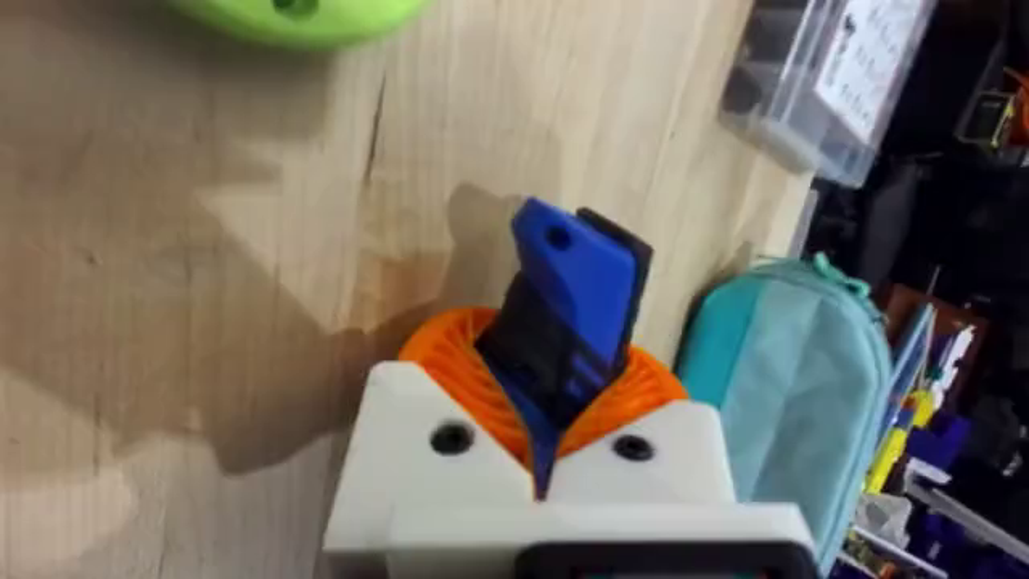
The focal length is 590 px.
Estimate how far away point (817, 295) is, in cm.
29.7
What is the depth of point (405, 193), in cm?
17.6
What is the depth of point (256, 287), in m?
0.153
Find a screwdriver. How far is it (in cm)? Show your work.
Pixel: (566, 306)
Edge pixels: (486, 329), (623, 372)
Apparent size = √((623 - 486)² + (372 - 329)²) = 144 px
Real size ≈ 4.3 cm
Depth = focal length · real size / apparent size = 590 · 4.3 / 144 = 17.6 cm
